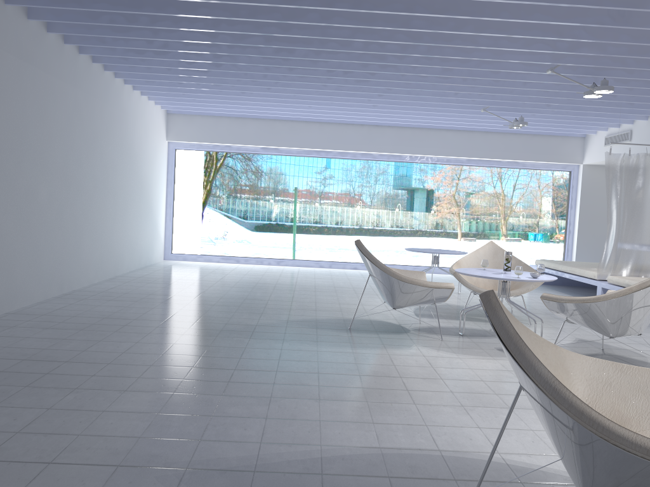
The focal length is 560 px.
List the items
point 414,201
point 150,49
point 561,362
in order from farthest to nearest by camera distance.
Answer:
point 414,201
point 150,49
point 561,362

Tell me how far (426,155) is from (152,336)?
6485 millimetres

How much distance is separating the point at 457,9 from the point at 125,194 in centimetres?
502

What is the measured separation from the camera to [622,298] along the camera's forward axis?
12.1ft

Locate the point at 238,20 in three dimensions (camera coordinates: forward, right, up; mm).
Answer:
(4775, -730, 1893)

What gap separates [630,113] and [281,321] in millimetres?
5539

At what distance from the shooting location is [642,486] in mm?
1365

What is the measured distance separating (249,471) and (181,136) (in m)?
7.98

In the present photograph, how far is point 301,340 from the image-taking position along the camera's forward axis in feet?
13.9

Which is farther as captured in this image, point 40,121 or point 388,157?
point 388,157

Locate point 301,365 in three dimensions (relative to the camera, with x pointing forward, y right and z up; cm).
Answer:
(354, -15, -77)

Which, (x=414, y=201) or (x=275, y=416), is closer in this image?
(x=275, y=416)

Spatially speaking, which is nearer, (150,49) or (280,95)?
(150,49)

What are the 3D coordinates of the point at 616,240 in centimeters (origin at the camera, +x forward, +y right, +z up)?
(672, 348, 3)

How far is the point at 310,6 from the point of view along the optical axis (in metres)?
4.09

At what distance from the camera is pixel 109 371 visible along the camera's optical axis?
10.5 ft

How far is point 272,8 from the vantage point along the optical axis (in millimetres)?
4431

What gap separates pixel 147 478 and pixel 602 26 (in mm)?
4234

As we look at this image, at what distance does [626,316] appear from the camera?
3778mm

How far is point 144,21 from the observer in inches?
187

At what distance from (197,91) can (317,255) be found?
4635 mm

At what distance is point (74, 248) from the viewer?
19.4 feet

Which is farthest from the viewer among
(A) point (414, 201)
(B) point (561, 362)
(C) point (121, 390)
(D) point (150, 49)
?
(A) point (414, 201)
